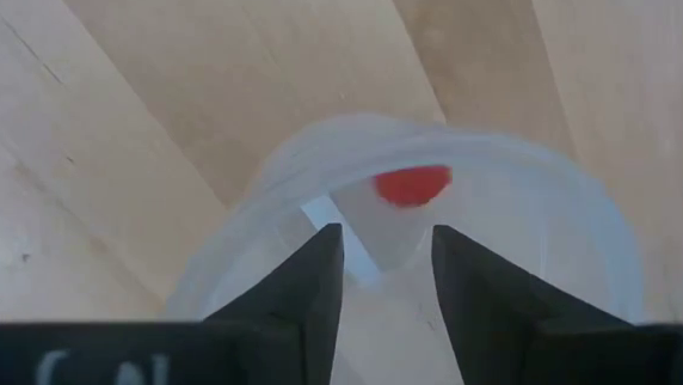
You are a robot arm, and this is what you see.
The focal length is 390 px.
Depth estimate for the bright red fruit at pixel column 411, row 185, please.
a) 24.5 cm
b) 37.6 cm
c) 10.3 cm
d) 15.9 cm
d
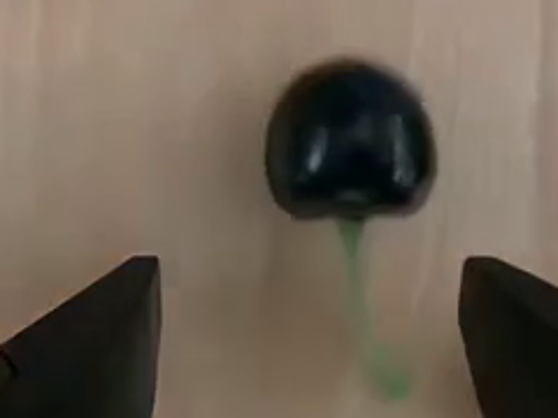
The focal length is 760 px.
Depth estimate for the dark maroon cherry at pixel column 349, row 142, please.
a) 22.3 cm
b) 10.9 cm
b
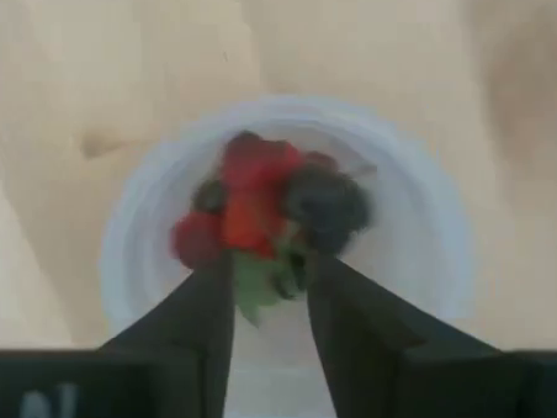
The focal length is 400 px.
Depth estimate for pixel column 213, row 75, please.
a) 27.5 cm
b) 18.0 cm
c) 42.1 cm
b
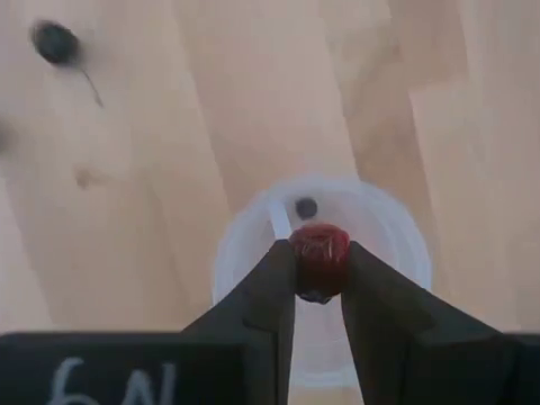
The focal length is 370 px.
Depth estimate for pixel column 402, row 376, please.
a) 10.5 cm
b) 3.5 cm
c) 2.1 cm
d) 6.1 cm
d
